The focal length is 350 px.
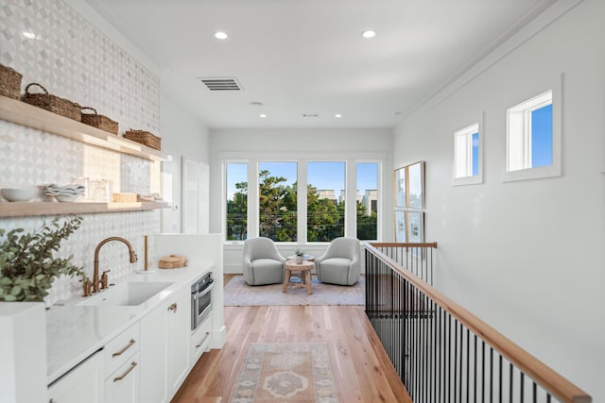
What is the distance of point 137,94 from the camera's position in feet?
10.4

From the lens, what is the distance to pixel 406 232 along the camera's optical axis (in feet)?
18.7

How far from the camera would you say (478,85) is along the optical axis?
3441 mm

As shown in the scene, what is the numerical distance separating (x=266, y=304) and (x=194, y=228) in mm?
1844

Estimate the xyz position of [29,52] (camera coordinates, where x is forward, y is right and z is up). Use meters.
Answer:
(1.94, -1.53, 0.84)

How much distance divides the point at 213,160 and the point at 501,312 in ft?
17.6

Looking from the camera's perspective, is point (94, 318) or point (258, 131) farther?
point (258, 131)

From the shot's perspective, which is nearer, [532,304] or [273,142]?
[532,304]

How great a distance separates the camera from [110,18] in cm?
259

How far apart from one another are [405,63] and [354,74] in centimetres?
55

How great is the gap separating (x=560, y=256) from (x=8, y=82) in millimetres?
3307

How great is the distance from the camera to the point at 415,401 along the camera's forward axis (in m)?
2.52

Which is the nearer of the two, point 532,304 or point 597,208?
point 597,208

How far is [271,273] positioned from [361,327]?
2188 mm

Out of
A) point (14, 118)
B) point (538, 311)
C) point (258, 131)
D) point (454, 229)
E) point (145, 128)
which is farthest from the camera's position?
point (258, 131)

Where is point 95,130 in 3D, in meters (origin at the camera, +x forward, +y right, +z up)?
(2.20, -1.32, 0.45)

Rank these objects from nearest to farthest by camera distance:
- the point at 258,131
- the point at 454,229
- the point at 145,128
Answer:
the point at 145,128 → the point at 454,229 → the point at 258,131

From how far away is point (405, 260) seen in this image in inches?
221

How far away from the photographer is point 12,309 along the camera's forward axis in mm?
1056

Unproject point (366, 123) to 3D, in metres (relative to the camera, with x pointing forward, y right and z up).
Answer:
(6.19, 1.14, 1.40)

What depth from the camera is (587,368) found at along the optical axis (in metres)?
2.10

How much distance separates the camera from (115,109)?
2.81m

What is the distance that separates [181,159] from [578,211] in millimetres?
4690
